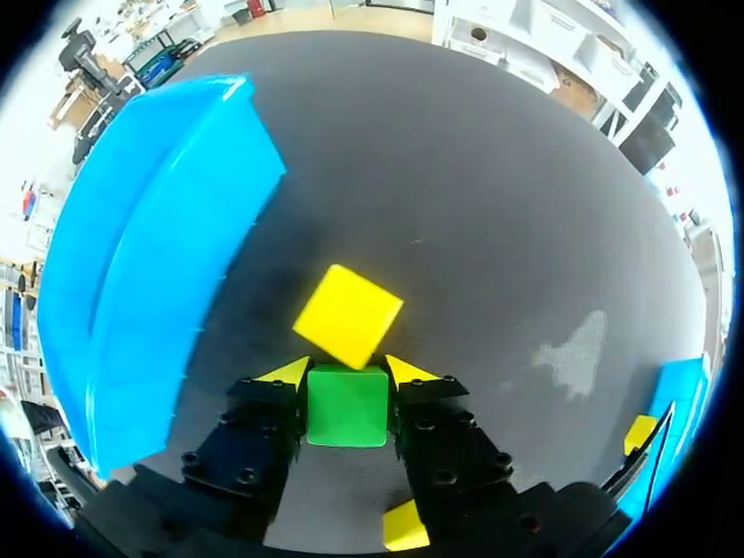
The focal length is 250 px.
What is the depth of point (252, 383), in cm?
8.0
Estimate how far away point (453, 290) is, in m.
0.111
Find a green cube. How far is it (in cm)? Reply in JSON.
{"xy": [347, 406], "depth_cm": 8.6}
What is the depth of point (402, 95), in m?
0.144
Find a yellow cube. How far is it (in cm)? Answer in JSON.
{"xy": [349, 315], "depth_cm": 8.5}
